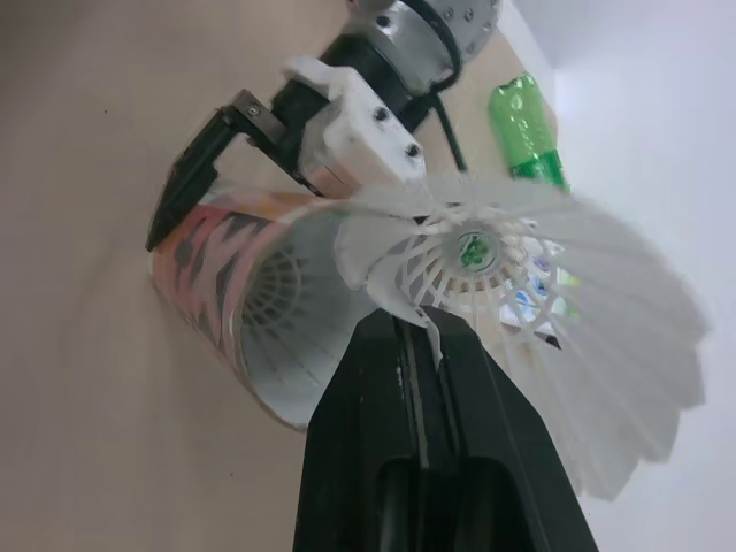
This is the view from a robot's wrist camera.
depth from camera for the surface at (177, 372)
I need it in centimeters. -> 22.9 cm
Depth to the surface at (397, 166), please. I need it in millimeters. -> 152 mm
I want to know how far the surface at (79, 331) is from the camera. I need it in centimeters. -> 20.0 cm
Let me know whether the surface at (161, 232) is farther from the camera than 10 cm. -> yes
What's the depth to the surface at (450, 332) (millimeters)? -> 76 mm
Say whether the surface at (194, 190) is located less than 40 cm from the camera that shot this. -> yes
